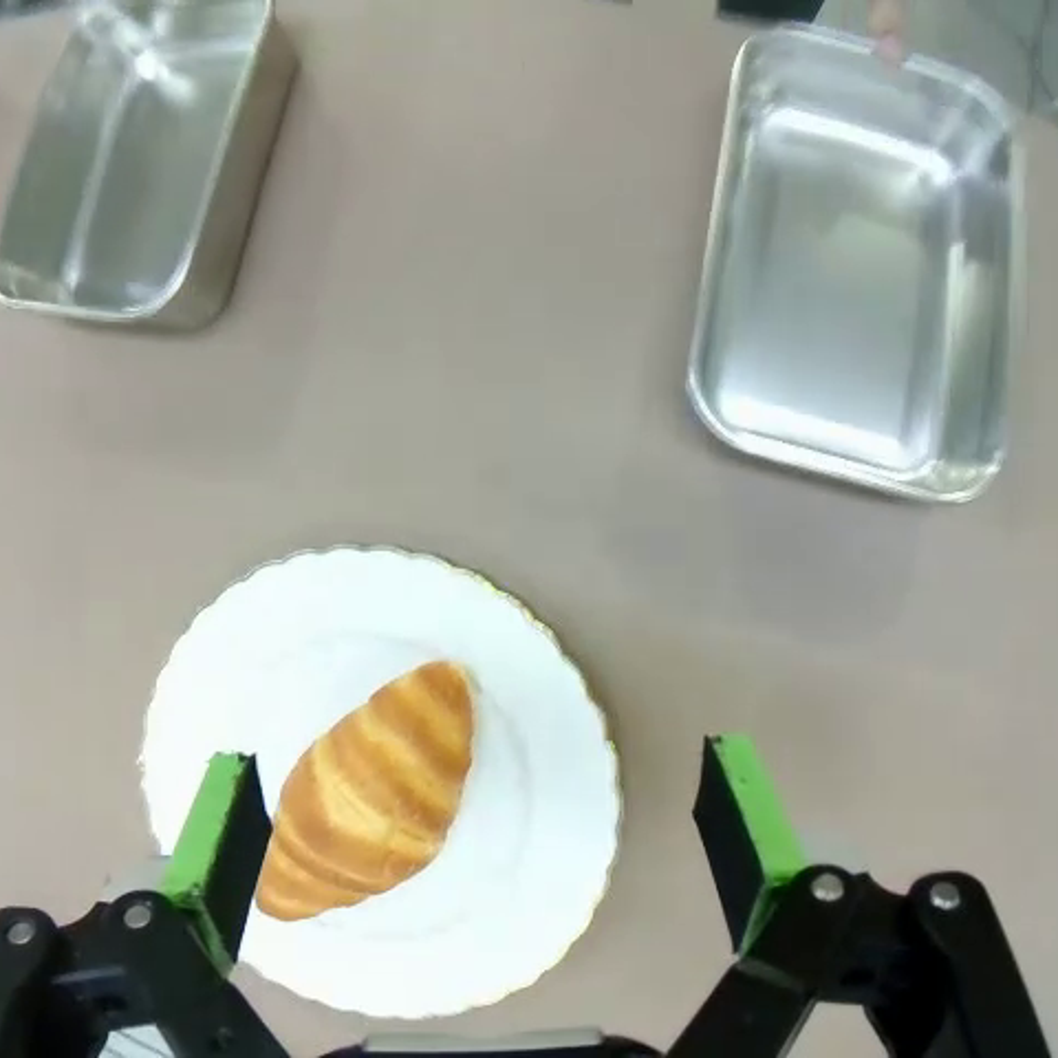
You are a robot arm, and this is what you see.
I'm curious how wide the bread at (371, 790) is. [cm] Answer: 7.1 centimeters
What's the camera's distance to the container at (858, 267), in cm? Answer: 30.1 centimeters
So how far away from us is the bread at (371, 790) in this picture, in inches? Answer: 11.9 inches
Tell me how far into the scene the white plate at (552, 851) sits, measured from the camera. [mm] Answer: 318 millimeters
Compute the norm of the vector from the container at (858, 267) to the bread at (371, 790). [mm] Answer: 303 millimeters
